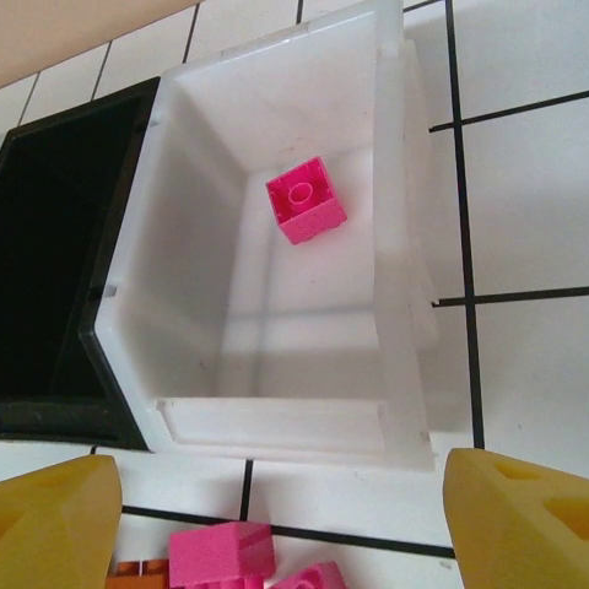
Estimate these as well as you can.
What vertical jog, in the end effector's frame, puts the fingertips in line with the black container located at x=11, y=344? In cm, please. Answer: 7.4 down
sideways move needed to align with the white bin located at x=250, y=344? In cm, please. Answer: 1.2 left
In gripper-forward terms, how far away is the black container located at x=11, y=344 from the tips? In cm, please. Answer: 16.8
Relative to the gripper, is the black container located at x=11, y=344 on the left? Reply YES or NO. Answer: YES
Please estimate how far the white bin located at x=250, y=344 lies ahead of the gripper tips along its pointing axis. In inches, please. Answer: 5.7
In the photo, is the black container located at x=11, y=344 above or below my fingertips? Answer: above
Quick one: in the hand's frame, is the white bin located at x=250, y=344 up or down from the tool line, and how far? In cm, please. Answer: 5.9 down
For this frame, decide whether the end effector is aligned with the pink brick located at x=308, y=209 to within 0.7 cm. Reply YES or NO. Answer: NO
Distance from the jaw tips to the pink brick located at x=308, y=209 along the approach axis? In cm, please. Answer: 17.2
